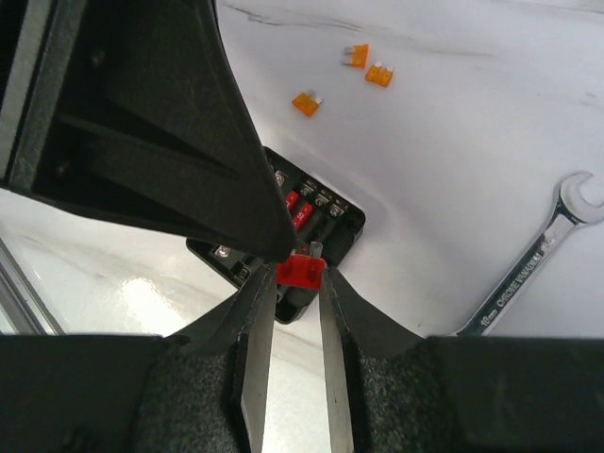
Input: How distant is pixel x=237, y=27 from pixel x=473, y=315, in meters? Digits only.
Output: 0.287
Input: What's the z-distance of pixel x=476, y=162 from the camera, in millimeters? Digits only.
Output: 258
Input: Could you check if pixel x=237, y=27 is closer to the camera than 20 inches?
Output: yes
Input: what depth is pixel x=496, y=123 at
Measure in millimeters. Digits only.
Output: 262
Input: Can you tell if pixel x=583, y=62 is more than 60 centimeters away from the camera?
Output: no
